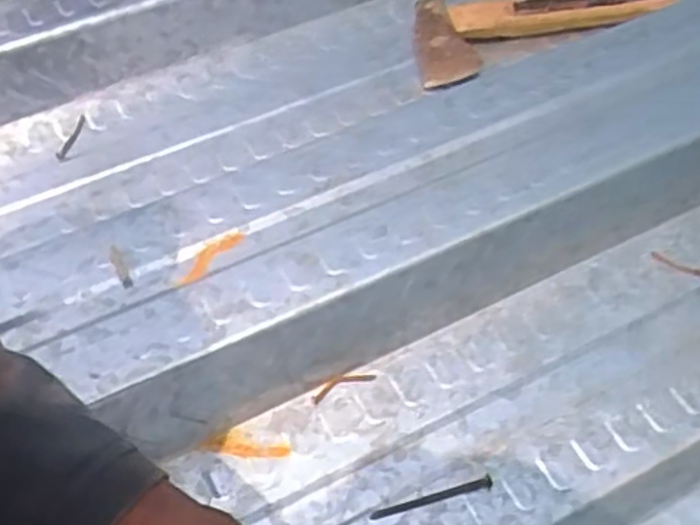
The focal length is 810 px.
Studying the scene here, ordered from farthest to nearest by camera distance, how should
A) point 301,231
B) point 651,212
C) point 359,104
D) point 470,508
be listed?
point 359,104
point 651,212
point 301,231
point 470,508

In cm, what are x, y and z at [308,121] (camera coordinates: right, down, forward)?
(-3.3, -11.3, 64.8)

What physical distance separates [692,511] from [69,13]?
568 millimetres

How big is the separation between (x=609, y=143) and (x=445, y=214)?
0.455 feet

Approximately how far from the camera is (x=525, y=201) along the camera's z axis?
54.5 centimetres

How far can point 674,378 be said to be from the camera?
528mm

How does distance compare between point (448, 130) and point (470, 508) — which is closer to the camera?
point (470, 508)

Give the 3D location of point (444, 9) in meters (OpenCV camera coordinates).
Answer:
(0.081, -0.217, 0.690)

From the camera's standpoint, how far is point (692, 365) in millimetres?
534

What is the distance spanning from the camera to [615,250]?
0.579m

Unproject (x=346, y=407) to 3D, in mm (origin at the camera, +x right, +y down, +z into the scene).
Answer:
(-2, 93, 517)

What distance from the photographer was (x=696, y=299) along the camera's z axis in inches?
22.03

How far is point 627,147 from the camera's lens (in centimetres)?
57.0

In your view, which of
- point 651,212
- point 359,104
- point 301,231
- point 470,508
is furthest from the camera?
point 359,104

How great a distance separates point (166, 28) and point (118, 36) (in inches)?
1.64

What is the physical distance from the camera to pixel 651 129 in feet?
1.892

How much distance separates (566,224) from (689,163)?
0.110m

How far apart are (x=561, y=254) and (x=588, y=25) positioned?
256 mm

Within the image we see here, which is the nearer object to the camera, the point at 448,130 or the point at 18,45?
the point at 448,130

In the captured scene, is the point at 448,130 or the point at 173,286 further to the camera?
the point at 448,130

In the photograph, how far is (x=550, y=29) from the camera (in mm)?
706

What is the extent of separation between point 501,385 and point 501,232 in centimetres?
10.0

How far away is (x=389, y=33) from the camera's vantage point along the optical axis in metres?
0.713
